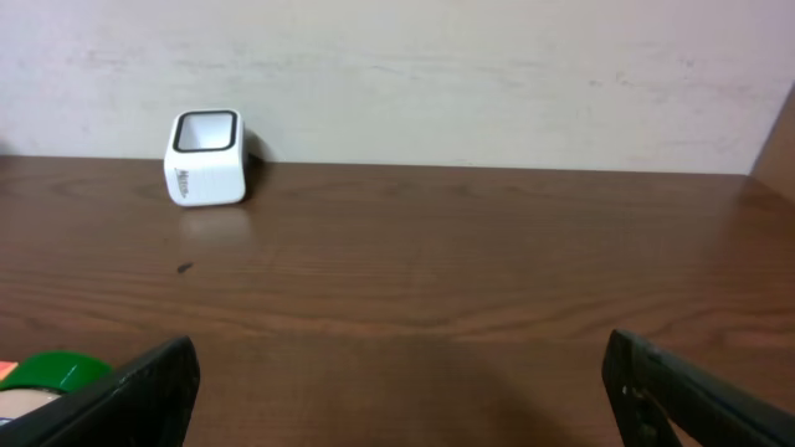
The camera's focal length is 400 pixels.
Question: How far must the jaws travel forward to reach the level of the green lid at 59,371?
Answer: Approx. 8.4 cm

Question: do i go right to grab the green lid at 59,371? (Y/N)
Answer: N

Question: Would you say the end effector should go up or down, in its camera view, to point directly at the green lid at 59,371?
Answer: Down

